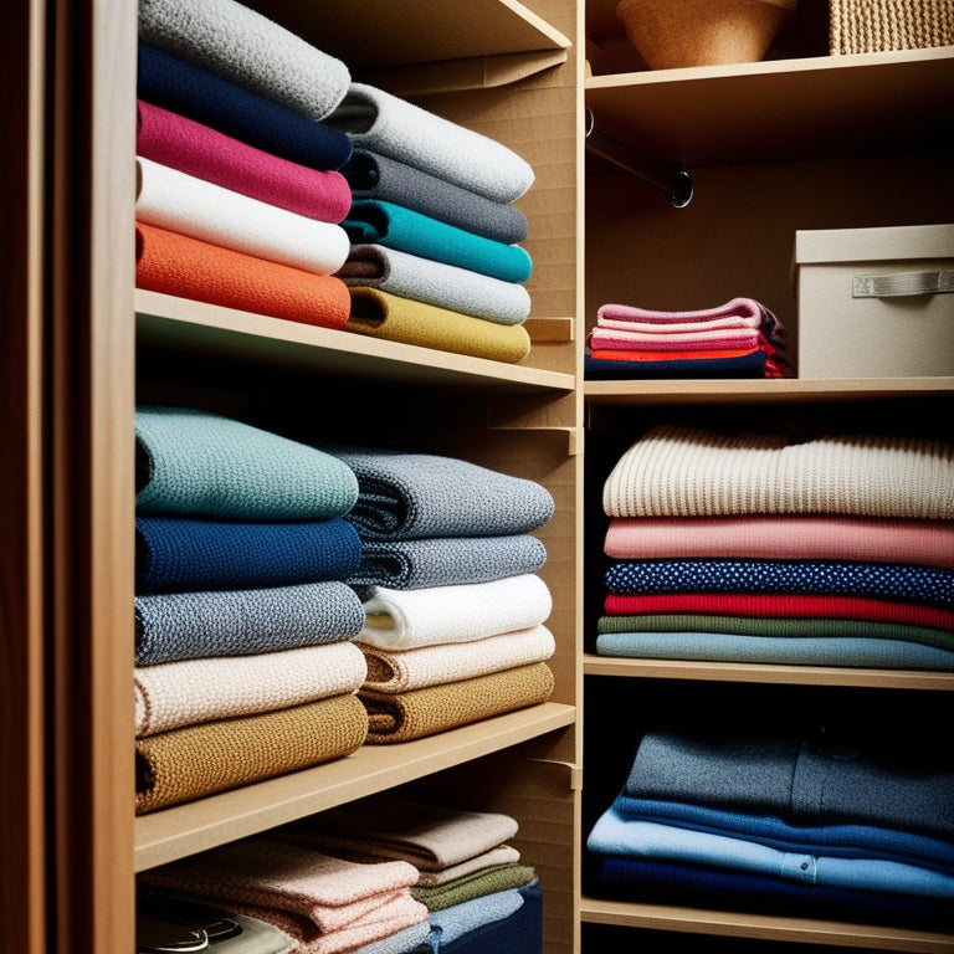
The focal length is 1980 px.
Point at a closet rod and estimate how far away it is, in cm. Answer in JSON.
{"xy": [640, 165], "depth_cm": 292.0}
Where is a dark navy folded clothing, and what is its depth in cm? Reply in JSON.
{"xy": [240, 554], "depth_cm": 194.2}
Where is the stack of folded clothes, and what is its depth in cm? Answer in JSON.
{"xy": [239, 606], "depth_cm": 194.0}
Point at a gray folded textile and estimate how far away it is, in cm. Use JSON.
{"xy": [437, 496], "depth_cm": 223.4}
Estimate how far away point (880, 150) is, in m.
2.96
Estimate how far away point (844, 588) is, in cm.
262.8
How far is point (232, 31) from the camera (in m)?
1.93
